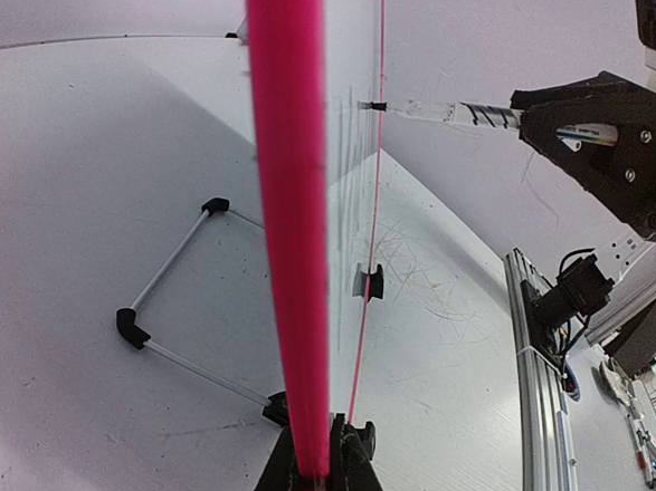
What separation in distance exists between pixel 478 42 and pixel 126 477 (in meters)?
0.753

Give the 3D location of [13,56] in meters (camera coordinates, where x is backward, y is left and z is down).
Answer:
(-0.272, 0.333, -0.202)

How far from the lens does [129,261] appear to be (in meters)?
0.229

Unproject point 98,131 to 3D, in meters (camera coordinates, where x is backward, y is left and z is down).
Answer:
(-0.290, 0.206, -0.103)

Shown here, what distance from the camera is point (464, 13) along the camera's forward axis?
22.57 inches

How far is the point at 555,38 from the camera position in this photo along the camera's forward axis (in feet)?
1.738

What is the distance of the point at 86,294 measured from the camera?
19.5cm

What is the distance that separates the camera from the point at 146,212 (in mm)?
267

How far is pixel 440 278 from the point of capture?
1.577 feet

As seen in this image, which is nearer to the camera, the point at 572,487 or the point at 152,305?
the point at 152,305

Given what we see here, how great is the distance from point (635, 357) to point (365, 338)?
1.205 metres

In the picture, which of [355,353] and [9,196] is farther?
[355,353]

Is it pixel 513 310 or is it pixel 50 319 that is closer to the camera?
pixel 50 319

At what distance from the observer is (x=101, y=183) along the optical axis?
0.839ft

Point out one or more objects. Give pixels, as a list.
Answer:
- wire stand (131, 328)

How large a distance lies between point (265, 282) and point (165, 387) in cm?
12.3

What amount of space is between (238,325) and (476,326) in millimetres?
326

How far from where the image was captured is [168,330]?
0.216 meters
